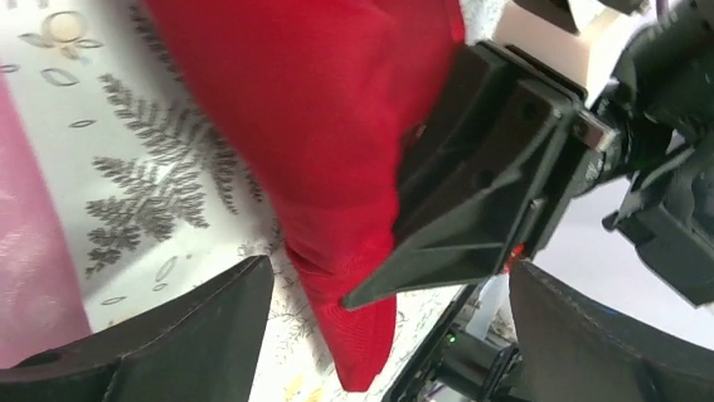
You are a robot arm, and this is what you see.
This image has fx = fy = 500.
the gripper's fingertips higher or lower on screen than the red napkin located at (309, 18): lower
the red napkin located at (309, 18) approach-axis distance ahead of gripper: 27 millimeters
